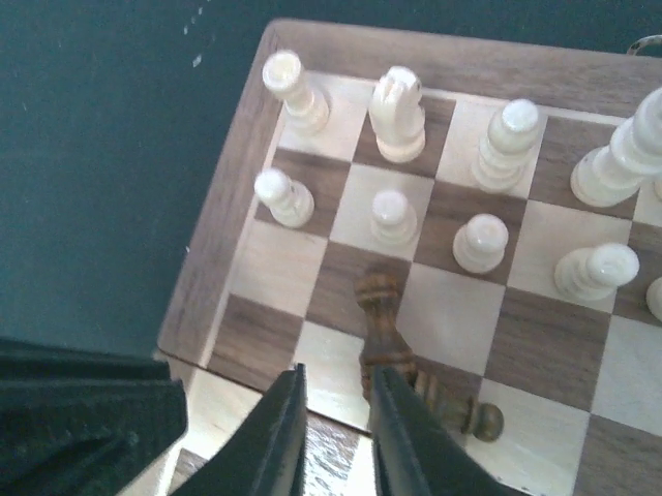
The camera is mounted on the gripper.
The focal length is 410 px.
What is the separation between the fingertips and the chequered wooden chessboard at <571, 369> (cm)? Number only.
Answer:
7.5
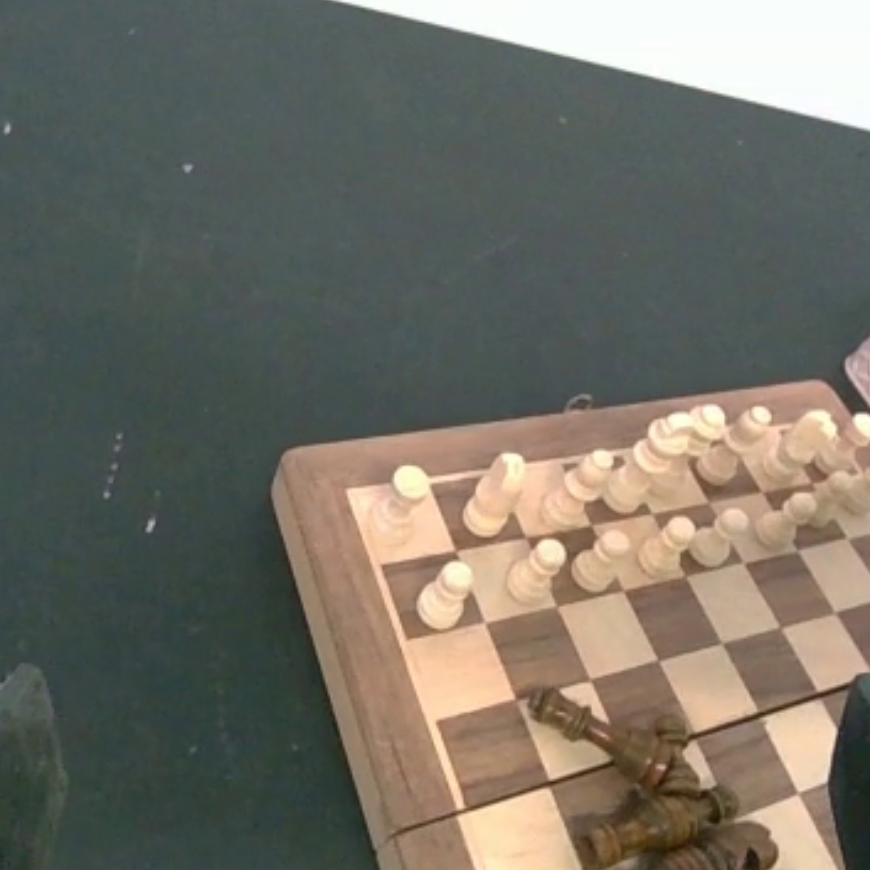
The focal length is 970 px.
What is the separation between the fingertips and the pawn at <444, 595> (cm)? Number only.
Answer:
23.5
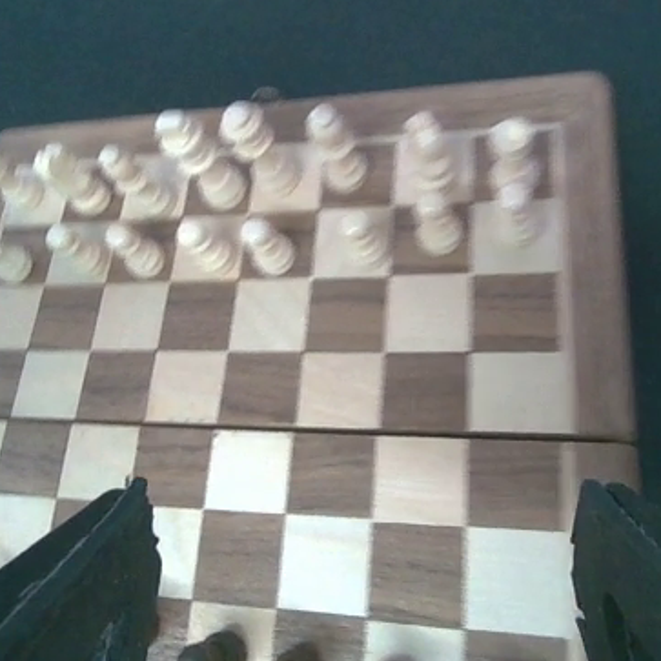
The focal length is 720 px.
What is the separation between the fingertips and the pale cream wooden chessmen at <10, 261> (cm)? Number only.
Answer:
25.8
